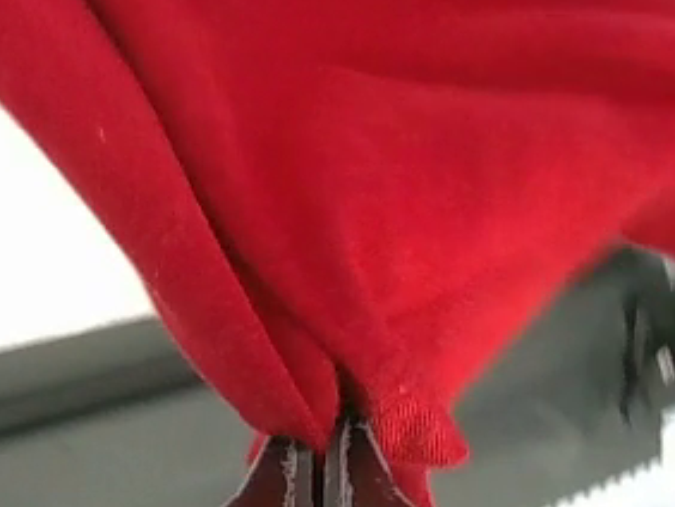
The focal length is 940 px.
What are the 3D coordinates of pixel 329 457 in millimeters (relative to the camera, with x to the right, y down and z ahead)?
(-1, 27, 123)

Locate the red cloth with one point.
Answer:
(341,106)

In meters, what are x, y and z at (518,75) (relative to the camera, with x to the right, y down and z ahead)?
(0.040, -0.039, 0.210)

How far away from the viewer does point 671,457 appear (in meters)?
0.488

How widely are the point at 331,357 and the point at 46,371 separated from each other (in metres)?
0.176

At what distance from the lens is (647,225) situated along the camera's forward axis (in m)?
0.208

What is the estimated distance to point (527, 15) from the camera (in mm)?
213

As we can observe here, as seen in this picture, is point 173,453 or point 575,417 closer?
point 173,453

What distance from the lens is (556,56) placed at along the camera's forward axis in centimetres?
20.8

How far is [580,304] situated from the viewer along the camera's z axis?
1.389 feet

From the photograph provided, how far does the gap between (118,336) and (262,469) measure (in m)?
0.199

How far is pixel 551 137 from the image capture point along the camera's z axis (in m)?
0.203

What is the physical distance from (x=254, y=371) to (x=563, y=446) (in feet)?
1.082

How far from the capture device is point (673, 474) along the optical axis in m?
0.493

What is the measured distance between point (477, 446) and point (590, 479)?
0.085 m

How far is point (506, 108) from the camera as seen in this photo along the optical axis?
0.678 feet
